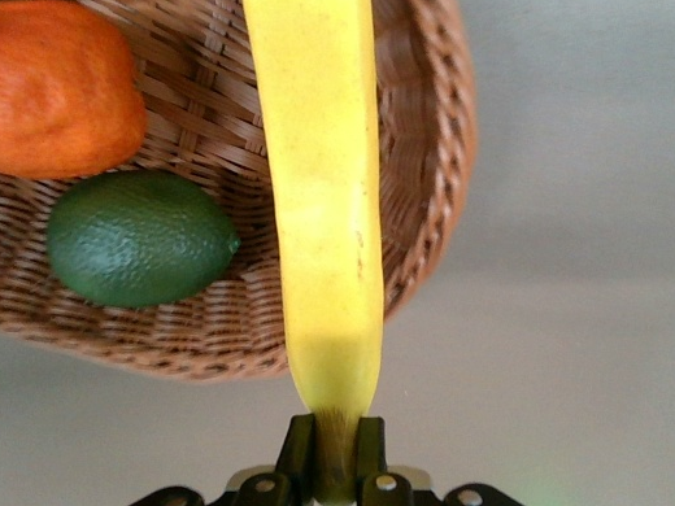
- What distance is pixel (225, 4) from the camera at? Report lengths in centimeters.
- Around 22.3 cm.
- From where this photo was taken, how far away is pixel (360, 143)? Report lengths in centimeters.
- Around 14.1 cm.
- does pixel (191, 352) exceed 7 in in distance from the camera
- Yes.
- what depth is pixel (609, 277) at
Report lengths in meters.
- Around 0.311 m.
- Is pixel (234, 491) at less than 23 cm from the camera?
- Yes.
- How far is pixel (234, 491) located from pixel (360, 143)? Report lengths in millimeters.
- Around 96 mm.
